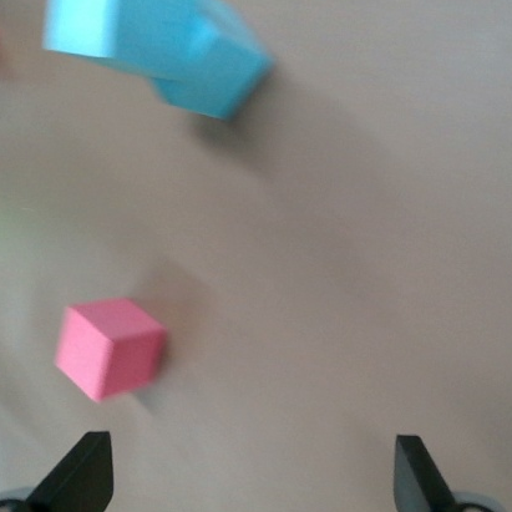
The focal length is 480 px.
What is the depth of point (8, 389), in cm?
59.6
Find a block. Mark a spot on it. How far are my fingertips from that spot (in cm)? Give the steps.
Where the fingertips would meet: pixel (257, 445), depth ~ 16.4 cm
Block: pixel (110, 348), depth ~ 37.8 cm
Forward = object depth - fingertip depth = 37.8 - 16.4 = 21.4 cm
Right of the fingertips ~ -13.0 cm
Down from the fingertips ~ 0.2 cm
Straight-line distance = sqrt(forward**2 + right**2 + down**2) = sqrt(21.4**2 + (-13.0)**2 + 0.2**2) = 25.0 cm
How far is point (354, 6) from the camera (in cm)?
31.2
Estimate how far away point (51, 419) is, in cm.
54.5
